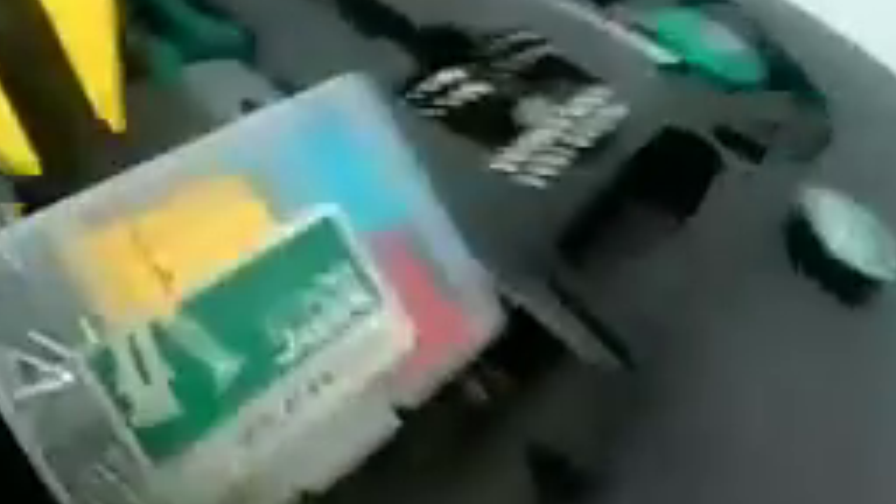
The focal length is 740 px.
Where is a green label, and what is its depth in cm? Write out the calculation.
Location: (292, 327)
Edge pixels: (213, 286), (295, 424)
Size in pixels = sqrt((295 - 213)**2 + (424 - 286)**2) = 161 px
Actual size ~ 3.2 cm
Distance from the camera = focal length * actual size / size in pixels = 740 * 3.2 / 161 = 14.7 cm
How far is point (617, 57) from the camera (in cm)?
28.4
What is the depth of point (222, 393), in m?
0.136
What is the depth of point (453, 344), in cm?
16.7
